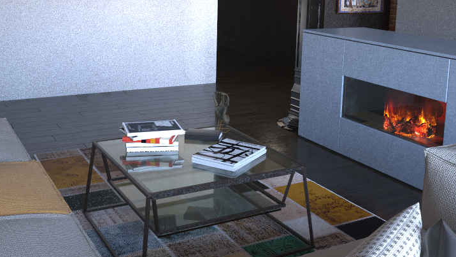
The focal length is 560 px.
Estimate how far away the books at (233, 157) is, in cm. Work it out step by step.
Edge pixels: (191, 160), (266, 149)
True size: about 35.1 cm
Size in the image = sqrt((266 - 191)^2 + (160 - 149)^2) = 76 px
Distance = focal length * true size / size in the image = 560 * 35.1 / 76 = 258.6 cm
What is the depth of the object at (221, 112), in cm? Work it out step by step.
Edge pixels: (219, 91), (223, 129)
True size: about 20.4 cm
Size in the image = sqrt((223 - 219)^2 + (129 - 91)^2) = 38 px
Distance = focal length * true size / size in the image = 560 * 20.4 / 38 = 300.6 cm
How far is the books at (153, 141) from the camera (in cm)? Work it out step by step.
Edge pixels: (123, 141), (177, 140)
True size: about 27.0 cm
Size in the image = sqrt((177 - 123)^2 + (141 - 140)^2) = 54 px
Distance = focal length * true size / size in the image = 560 * 27.0 / 54 = 280.0 cm
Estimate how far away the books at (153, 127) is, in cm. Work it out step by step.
Edge pixels: (124, 132), (182, 128)
True size: about 28.5 cm
Size in the image = sqrt((182 - 124)^2 + (132 - 128)^2) = 58 px
Distance = focal length * true size / size in the image = 560 * 28.5 / 58 = 275.2 cm
